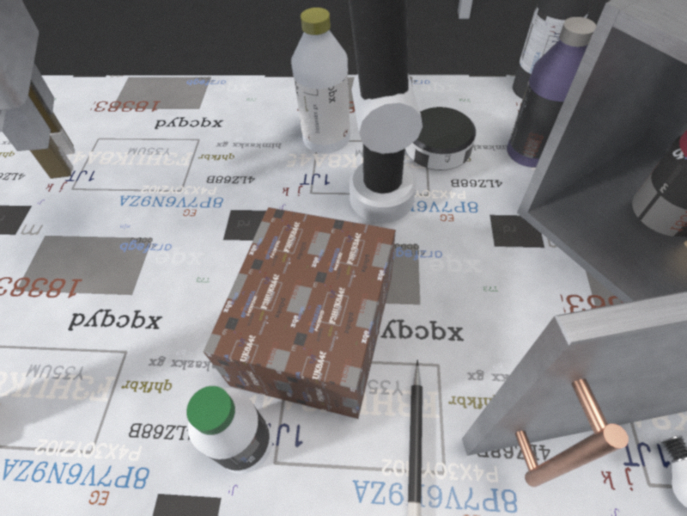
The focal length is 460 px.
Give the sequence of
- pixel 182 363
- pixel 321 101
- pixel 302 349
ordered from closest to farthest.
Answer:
pixel 302 349
pixel 182 363
pixel 321 101

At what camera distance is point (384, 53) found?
36.5cm

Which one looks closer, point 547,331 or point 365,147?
point 547,331

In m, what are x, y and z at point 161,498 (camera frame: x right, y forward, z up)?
(-0.151, 0.376, -0.198)

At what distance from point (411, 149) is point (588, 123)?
0.647 ft

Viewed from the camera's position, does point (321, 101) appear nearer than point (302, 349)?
No

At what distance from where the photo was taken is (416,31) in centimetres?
211.4

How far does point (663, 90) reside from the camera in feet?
1.606

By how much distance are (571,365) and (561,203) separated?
1.150ft

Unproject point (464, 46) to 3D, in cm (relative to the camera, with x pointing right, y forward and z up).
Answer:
(53.8, 203.3, 94.4)

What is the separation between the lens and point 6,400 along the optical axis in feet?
1.404

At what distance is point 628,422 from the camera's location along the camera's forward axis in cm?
38.7

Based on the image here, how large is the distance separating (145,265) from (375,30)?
1.127 ft

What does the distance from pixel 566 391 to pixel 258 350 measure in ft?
0.704

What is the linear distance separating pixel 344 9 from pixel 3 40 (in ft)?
7.293

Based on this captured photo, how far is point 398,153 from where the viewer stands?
1.511ft

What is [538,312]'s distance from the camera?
0.454m

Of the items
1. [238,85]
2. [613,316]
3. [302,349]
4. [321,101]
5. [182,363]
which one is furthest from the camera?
[238,85]

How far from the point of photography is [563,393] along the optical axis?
257mm

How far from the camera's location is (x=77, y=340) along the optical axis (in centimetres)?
45.9

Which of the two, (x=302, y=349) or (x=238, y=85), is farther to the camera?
(x=238, y=85)

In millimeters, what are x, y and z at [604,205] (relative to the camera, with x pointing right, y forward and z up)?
(292, 511, 59)

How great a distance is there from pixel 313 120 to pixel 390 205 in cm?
14.9
